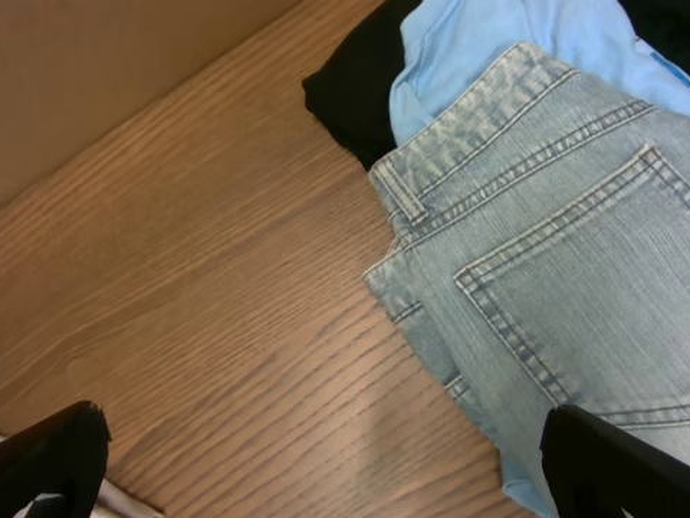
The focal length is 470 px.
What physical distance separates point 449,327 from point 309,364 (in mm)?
103

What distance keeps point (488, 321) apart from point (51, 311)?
1.128ft

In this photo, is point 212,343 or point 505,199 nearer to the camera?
point 505,199

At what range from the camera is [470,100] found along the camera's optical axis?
0.30 metres

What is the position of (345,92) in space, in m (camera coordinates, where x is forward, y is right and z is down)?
(0.341, 0.000, -0.122)

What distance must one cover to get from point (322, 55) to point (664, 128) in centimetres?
25.3

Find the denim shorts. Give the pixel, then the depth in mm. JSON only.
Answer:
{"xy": [587, 288], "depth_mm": 261}

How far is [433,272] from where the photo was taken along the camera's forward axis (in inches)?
11.36

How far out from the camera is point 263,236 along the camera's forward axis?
1.175ft

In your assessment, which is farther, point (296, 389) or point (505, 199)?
point (296, 389)

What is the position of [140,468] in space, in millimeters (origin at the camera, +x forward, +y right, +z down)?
(330, -149, 152)

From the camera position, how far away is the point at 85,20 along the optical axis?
327 mm

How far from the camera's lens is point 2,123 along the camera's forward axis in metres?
0.35

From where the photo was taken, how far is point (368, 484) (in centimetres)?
30.2

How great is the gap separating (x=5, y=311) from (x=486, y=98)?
416mm

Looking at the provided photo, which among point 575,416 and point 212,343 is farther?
point 212,343

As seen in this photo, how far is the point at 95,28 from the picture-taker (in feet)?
1.10

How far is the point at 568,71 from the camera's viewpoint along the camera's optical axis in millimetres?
281
